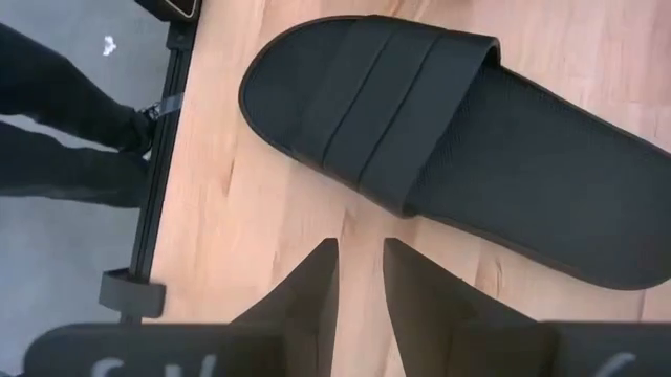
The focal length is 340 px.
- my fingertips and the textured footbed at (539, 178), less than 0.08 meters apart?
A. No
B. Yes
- A
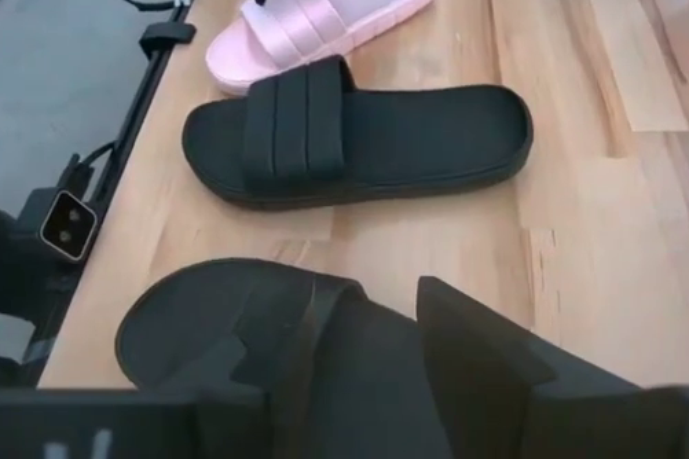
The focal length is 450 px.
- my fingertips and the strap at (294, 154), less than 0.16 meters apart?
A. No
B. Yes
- A
